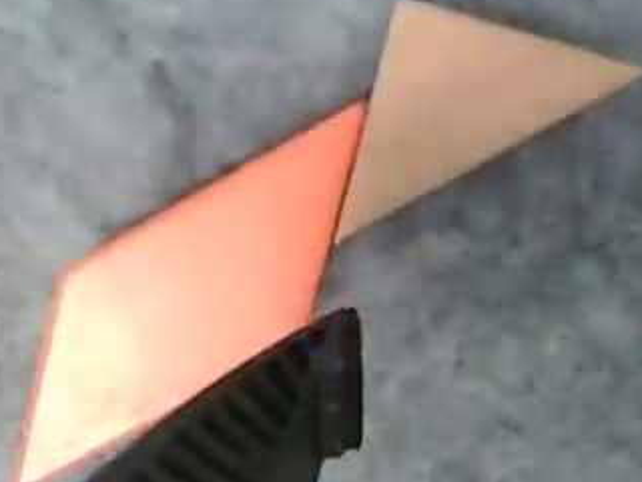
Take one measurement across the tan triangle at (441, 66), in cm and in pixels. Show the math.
Actual span ~ 2.4 cm
Edges: (407, 1), (490, 157)
Span in pixels = sqrt((490 - 407)**2 + (157 - 1)**2) = 177 px
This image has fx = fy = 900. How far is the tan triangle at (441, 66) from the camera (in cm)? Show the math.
Distance = focal length * actual span / span in pixels = 900 * 2.4 / 177 = 12.2 cm
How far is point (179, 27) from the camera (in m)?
0.127
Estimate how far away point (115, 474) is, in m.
0.091
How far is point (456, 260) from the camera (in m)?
0.133
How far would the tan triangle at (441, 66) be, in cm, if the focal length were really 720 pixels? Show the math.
Distance = focal length * actual span / span in pixels = 720 * 2.4 / 177 = 9.8 cm
